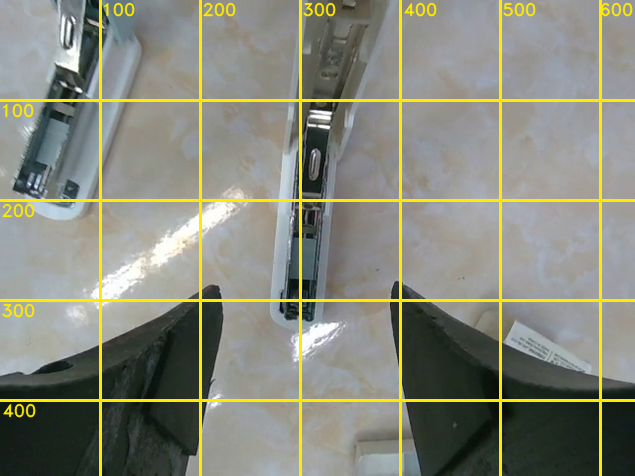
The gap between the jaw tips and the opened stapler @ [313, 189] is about 6 cm.
